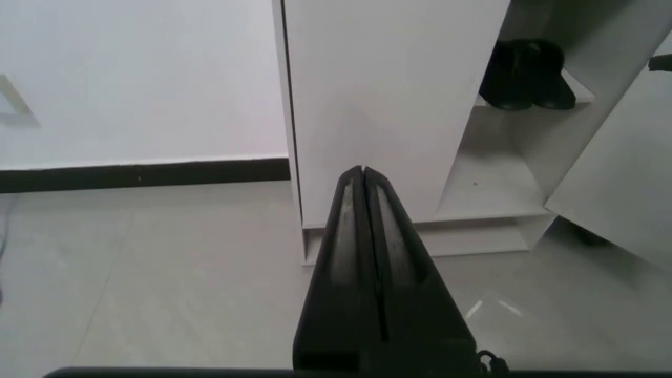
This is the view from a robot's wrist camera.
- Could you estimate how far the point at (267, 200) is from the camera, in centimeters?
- 89.0cm.
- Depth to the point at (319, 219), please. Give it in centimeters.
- 65.0cm.
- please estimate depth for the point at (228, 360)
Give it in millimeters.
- 640mm.
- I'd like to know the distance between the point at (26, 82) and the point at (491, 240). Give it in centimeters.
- 109.2cm.
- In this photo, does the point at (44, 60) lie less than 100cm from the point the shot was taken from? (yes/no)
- Yes.
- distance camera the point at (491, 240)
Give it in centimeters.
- 82.3cm.
